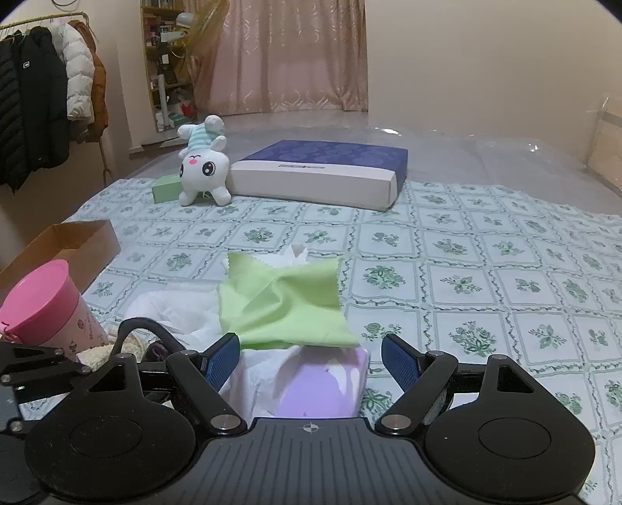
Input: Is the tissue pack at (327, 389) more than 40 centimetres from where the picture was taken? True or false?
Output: false
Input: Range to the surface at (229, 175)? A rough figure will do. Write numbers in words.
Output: fifty-eight centimetres
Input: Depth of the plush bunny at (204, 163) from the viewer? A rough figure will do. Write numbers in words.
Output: fifty-three centimetres
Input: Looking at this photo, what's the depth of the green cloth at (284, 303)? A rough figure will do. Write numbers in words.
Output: nineteen centimetres
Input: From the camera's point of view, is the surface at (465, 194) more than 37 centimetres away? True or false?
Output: true
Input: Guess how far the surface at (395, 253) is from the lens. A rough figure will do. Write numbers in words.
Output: thirty-nine centimetres
